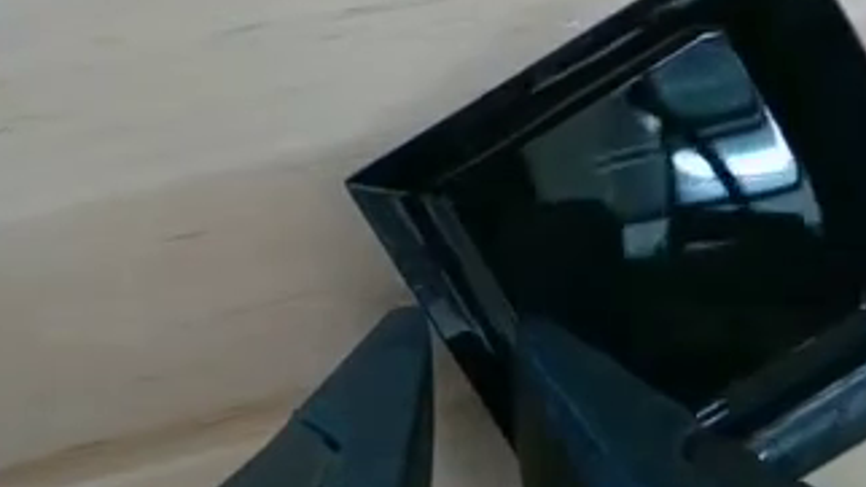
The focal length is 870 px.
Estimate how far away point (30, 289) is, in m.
0.112
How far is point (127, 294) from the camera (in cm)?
11.4
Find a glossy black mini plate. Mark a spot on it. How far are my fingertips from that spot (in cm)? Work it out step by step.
Where the fingertips would meet: pixel (483, 351), depth ≈ 11.0 cm
Glossy black mini plate: pixel (679, 200), depth ≈ 10.8 cm
Ahead = object depth - fingertip depth = 10.8 - 11.0 = -0.2 cm
Right of the fingertips ≈ 2.4 cm
Down from the fingertips ≈ -1.9 cm
Distance = √(ahead² + right² + down²) = √((-0.2)² + 2.4² + (-1.9)²) = 3.1 cm
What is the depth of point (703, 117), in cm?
10.7
